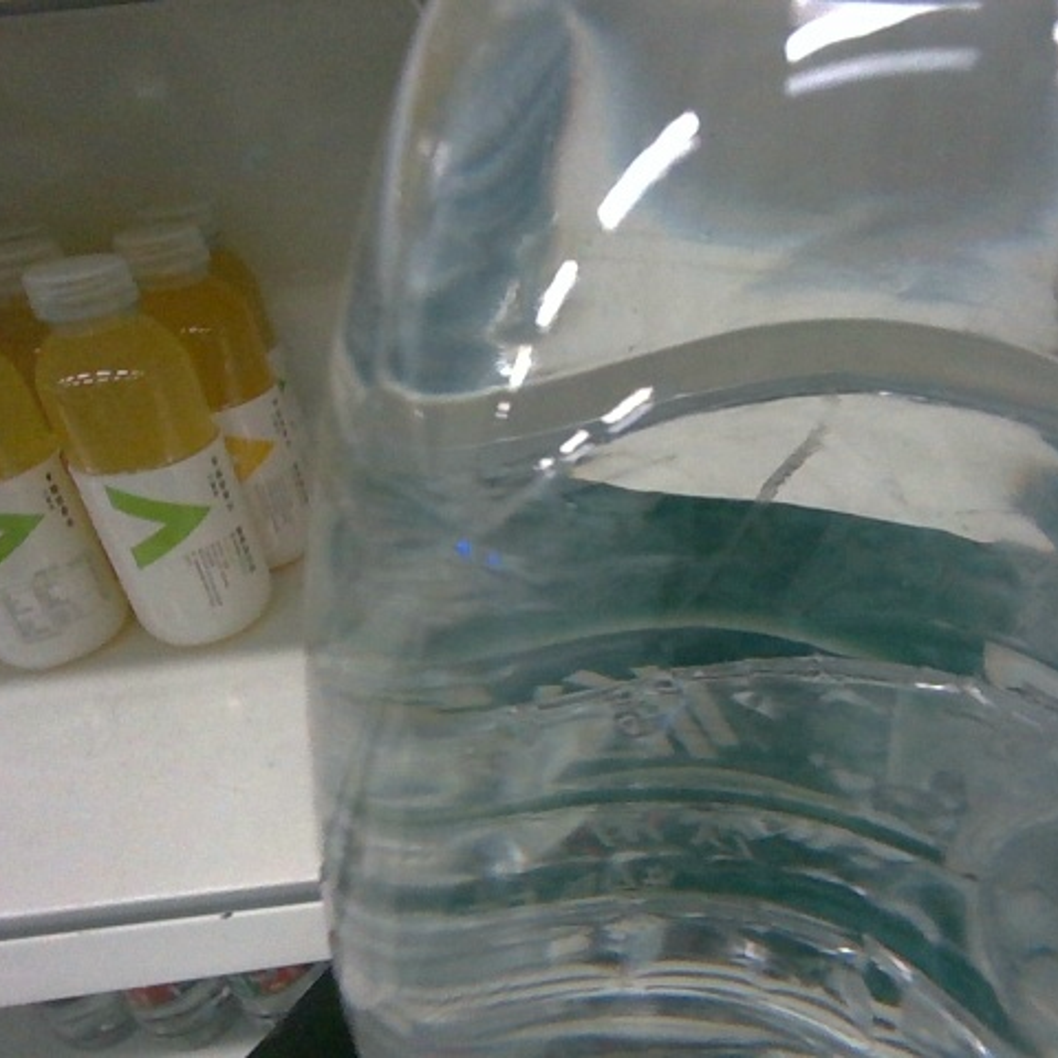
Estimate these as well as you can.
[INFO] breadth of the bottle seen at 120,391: 6 cm
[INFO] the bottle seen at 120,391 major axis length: 18 cm
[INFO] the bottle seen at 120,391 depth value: 37 cm
